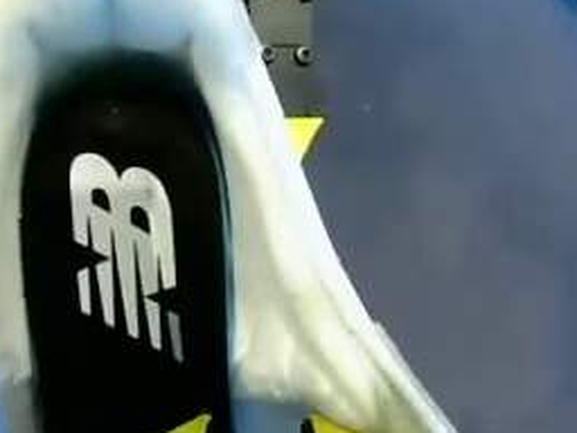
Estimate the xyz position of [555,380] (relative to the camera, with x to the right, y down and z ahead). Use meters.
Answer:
(0.154, 0.091, 0.230)

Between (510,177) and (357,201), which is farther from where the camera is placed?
(510,177)

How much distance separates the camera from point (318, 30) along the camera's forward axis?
21.4 centimetres

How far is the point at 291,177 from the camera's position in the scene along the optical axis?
0.100 metres

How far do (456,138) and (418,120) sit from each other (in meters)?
0.024

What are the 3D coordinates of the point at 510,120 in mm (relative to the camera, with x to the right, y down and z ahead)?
(127, -55, 248)

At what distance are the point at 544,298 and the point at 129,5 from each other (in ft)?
0.809

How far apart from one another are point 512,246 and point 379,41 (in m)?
0.125

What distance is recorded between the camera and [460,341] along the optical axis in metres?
0.210

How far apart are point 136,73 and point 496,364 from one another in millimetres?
209

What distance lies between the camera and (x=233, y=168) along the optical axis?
102 millimetres

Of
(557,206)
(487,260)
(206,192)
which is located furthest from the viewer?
(557,206)

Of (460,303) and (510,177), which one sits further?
(510,177)

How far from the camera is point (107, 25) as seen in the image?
0.262 feet

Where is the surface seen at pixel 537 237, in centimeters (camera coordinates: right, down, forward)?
(13.9, 1.1, 24.0)

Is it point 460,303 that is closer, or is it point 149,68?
point 149,68

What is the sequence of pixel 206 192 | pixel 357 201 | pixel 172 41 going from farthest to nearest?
1. pixel 357 201
2. pixel 206 192
3. pixel 172 41

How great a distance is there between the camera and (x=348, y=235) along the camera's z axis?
0.199 meters

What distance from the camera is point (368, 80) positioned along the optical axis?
0.218 metres

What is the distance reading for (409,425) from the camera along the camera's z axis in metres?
0.087

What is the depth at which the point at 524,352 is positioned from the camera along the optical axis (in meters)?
0.223

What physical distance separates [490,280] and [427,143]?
75 mm

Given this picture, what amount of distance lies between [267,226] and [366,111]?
131mm
